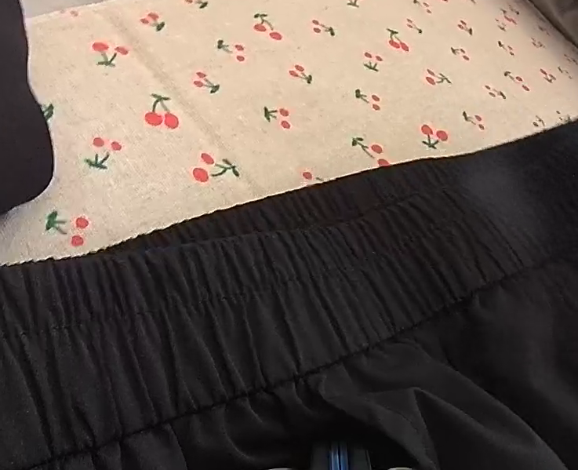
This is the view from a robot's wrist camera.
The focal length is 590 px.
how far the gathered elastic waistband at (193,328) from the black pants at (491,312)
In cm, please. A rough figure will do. Estimated: 9 centimeters.
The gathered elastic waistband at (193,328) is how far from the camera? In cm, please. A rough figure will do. I'd say 14 centimeters.
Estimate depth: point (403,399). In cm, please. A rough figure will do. I'd say 15 centimeters.
